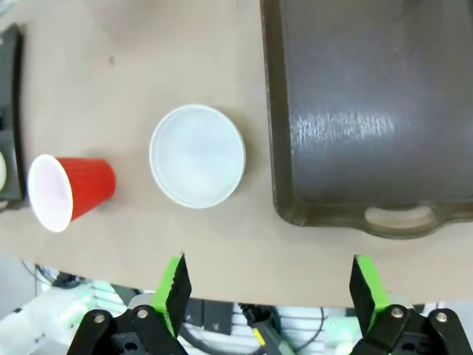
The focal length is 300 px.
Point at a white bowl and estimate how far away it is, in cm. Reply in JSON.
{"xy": [197, 152], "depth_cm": 36.1}
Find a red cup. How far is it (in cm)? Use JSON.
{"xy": [66, 186], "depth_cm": 29.1}
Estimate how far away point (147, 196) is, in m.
0.391
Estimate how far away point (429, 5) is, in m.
0.268
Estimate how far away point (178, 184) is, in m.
0.349
